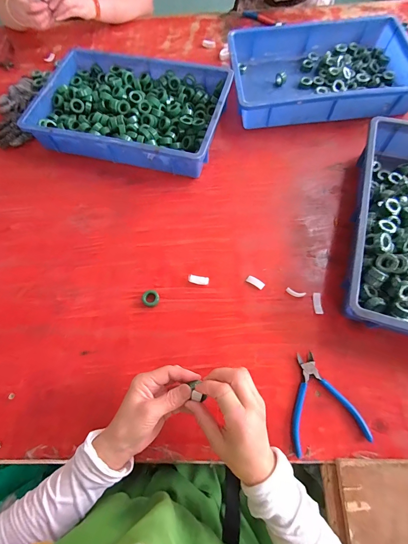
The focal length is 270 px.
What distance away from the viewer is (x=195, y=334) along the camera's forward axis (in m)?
0.485

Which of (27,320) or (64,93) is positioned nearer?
(27,320)

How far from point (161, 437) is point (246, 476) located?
0.175 meters

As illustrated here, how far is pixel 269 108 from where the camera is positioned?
0.615 metres

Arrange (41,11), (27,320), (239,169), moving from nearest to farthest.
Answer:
(27,320) < (239,169) < (41,11)

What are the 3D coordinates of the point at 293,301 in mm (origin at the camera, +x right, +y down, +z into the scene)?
(164, 55, 500)

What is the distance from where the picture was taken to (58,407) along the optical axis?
1.466 feet

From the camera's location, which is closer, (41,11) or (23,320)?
(23,320)

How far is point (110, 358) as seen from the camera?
1.560ft

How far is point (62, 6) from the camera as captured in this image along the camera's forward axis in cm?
72.3

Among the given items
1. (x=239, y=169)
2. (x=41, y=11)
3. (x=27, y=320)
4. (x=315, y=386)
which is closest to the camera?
(x=315, y=386)

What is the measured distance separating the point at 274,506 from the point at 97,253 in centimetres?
49.5

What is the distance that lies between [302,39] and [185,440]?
98.7 cm

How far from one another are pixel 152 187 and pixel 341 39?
65.9 centimetres

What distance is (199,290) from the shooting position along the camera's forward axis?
517mm

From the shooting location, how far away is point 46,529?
0.309 meters

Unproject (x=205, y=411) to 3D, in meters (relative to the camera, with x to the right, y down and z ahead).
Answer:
(0.002, 0.174, 0.338)

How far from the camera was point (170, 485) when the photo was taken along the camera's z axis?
416mm

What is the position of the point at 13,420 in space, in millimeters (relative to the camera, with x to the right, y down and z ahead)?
(-313, 245, 447)

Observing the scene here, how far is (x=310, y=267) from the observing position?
0.524 metres

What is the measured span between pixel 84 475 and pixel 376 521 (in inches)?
15.34

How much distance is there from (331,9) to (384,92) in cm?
47.1

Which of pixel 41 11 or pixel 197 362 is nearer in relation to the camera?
pixel 197 362
